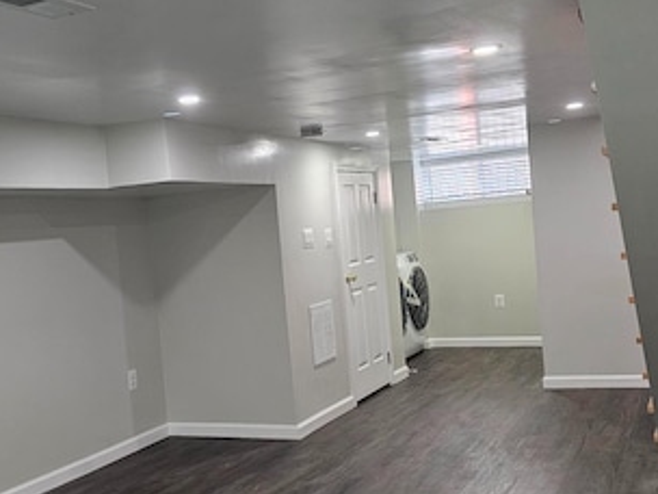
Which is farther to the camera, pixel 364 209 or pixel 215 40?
pixel 364 209

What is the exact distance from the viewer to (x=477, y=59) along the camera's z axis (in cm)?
364

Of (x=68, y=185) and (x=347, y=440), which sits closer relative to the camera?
(x=68, y=185)

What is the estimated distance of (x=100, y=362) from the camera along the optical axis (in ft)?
17.7

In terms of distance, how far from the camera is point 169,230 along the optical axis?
19.5 ft

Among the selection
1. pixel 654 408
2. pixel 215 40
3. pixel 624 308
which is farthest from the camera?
pixel 624 308

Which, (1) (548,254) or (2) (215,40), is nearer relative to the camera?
(2) (215,40)

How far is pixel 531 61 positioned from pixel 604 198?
3.07 meters

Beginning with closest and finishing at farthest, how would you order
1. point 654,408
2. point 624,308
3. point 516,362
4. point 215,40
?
point 215,40, point 654,408, point 624,308, point 516,362

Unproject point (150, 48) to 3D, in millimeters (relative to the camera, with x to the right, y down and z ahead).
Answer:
(-608, -672, 2941)

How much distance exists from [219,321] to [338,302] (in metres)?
1.05

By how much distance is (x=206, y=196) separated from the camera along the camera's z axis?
5.86 metres

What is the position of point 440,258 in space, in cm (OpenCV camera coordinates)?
(115, 13, 928)

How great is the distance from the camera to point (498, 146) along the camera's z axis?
836 cm

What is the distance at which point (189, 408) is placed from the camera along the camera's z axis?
6041 millimetres

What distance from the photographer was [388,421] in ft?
20.2

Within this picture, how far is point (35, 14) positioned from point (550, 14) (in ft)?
5.37

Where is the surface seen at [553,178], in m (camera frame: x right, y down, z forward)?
(1.66, -0.51, 6.72)

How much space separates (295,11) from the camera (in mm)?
2638

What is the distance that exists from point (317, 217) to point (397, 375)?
1.94 meters

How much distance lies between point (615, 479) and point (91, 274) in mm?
3208

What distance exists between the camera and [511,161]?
355 inches

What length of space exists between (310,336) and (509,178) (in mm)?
3781
